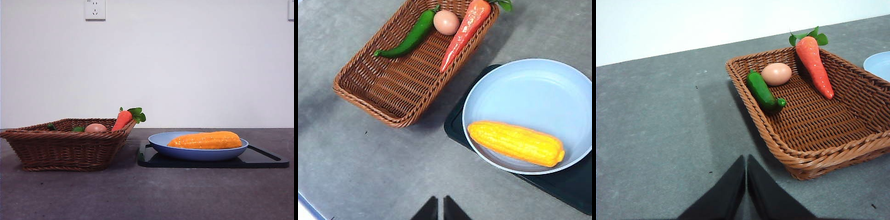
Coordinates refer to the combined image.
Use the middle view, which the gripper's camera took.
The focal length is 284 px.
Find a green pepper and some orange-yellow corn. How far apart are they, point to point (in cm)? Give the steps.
Green pepper: at (409, 39), depth: about 55.6 cm
Orange-yellow corn: at (516, 144), depth: about 38.4 cm
Offset in the image plane: about 25.8 cm
Depth offset = 55.6 - 38.4 = 17.2 cm
Total distance = sqrt(offset in the image plane^2 + depth offset^2) = sqrt(25.8^2 + 17.2^2) = 31.0 cm
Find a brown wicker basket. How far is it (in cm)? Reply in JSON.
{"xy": [389, 93], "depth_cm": 53.8}
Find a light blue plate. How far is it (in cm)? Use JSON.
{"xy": [548, 93], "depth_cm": 45.5}
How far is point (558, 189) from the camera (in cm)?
38.3
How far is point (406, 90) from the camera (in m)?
0.529
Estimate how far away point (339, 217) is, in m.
0.454
